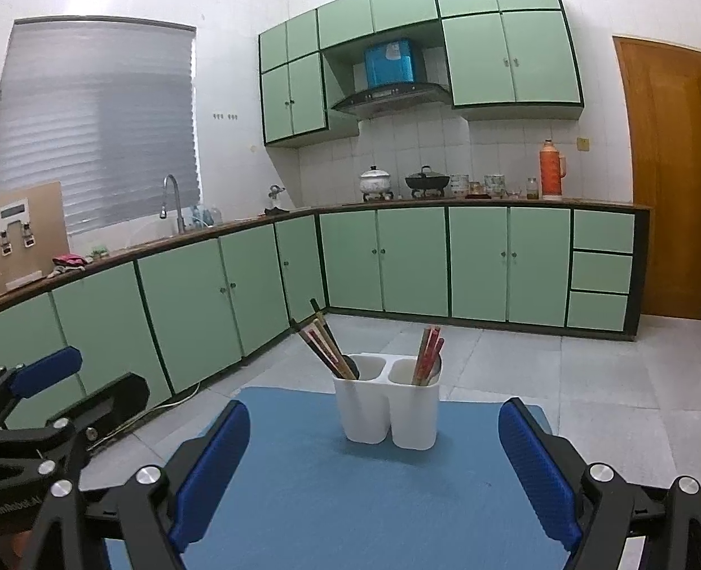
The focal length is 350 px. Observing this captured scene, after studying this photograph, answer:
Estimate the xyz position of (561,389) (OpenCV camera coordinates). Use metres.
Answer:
(0.915, 0.444, 1.256)

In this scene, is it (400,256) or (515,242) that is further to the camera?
(400,256)

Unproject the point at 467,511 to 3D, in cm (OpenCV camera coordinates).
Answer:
(13.5, 26.5, 32.8)

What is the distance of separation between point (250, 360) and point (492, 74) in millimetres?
2173

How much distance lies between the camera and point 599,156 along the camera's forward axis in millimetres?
1744

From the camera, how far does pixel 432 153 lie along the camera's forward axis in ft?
7.776

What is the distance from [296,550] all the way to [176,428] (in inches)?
50.21

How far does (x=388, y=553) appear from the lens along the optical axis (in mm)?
288

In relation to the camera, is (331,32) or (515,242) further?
(331,32)

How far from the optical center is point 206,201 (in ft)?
7.173

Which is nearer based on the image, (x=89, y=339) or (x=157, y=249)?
(x=89, y=339)

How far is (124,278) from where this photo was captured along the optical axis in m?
1.263

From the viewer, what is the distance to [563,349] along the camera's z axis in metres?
1.571

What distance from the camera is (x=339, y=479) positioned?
1.358ft

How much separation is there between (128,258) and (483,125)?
2.286 meters

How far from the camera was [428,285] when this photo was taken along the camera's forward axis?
2106mm

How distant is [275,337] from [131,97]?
1.825m
